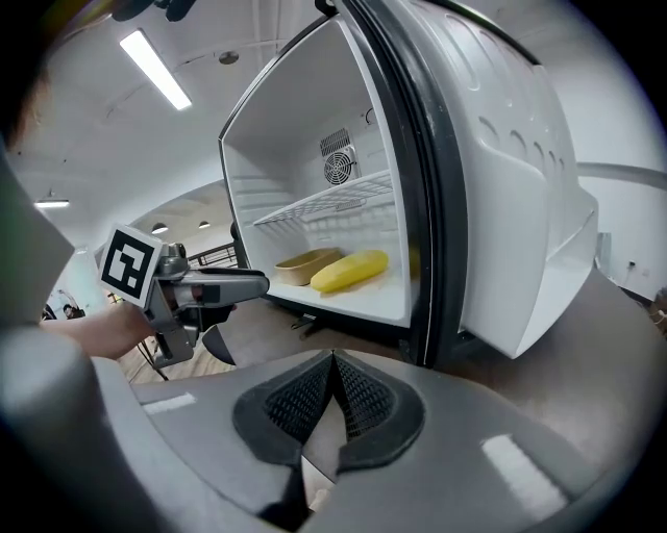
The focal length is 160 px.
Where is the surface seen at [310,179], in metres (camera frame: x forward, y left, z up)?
(0.427, 0.071, 0.263)

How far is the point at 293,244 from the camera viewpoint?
477 mm

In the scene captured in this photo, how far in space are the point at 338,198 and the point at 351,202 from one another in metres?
0.12

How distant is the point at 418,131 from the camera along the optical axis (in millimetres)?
72

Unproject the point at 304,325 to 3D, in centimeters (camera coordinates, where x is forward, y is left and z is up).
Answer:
(29.8, 5.8, -11.2)

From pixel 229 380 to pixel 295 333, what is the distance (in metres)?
0.23

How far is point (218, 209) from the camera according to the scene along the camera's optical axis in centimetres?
310.4

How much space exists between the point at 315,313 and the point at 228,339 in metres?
0.21

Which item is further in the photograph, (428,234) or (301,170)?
(301,170)

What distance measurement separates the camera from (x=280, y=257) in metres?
0.45

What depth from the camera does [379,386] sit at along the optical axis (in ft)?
0.22

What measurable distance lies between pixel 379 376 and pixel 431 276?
7.7cm

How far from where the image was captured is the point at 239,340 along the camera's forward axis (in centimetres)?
28.5

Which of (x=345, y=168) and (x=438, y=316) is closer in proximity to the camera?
(x=438, y=316)

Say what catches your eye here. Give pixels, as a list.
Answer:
- door (521, 207)

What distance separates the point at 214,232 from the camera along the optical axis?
323.5 centimetres

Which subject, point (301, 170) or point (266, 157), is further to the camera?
point (301, 170)

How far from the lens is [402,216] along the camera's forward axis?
137mm
